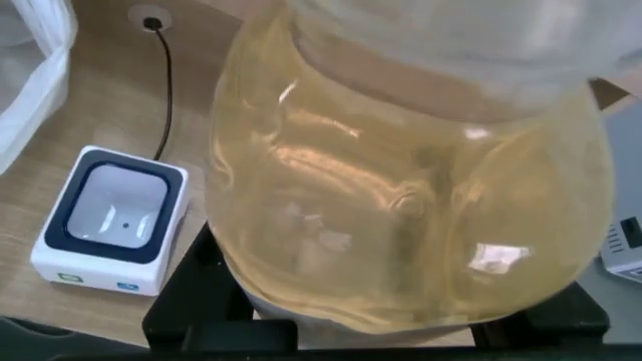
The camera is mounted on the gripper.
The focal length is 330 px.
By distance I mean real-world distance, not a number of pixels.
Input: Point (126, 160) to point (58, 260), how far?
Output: 10.3 centimeters
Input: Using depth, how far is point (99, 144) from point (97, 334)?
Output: 20.9 centimeters
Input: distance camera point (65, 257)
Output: 27.6 centimeters
